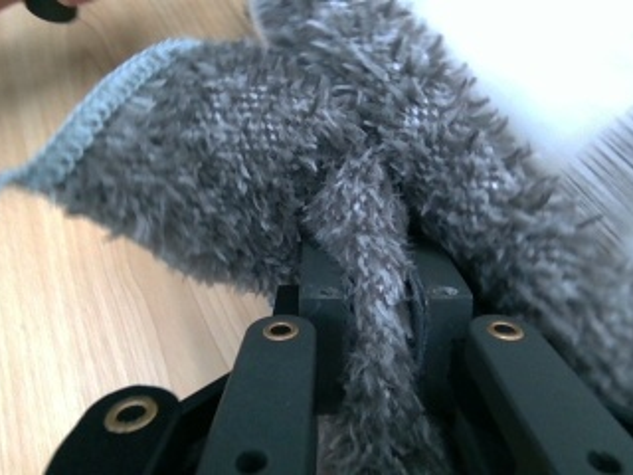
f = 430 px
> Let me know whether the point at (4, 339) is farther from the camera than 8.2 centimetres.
yes
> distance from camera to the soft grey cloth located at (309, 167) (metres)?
I'd say 0.093 metres.
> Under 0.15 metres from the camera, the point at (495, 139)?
yes
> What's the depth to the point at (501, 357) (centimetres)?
About 6.5 centimetres.
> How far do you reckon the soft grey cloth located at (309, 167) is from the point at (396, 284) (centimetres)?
About 3.1 centimetres apart.
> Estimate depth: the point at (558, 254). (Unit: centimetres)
The point at (558, 254) sits about 8.1 centimetres away.
